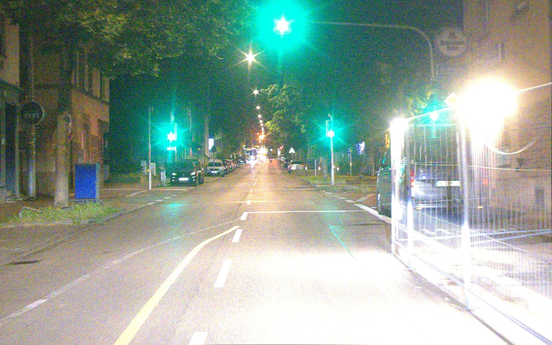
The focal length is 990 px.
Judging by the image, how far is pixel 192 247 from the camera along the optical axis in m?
17.0

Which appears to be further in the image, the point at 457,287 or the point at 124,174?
the point at 124,174

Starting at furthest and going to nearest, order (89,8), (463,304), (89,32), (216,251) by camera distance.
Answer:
(89,32) > (89,8) > (216,251) > (463,304)

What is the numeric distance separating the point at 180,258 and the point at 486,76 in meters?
18.1

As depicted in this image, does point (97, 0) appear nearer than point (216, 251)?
No

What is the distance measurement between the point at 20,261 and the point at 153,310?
659 cm

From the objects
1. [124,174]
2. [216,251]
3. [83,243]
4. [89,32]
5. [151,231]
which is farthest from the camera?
[124,174]

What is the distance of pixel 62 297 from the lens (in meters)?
11.3

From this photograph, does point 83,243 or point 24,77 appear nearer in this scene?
point 83,243

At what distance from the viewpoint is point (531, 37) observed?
2540 centimetres

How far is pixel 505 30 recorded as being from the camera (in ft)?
92.7

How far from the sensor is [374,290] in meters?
11.3

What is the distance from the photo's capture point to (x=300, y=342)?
815 cm

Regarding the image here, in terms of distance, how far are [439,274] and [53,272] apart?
540cm

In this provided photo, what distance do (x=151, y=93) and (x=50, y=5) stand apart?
150 ft

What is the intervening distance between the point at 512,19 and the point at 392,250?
13.3 m

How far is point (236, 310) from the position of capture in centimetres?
981

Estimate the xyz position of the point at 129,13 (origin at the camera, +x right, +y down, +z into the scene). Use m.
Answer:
(-3.64, -3.89, 24.86)

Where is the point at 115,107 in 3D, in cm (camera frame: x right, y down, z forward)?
(-856, -330, 5322)

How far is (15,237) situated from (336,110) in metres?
38.3

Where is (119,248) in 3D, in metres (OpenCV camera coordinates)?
(-2.75, 1.40, 17.53)

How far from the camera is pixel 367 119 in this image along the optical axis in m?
59.5

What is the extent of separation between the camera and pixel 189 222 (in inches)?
933
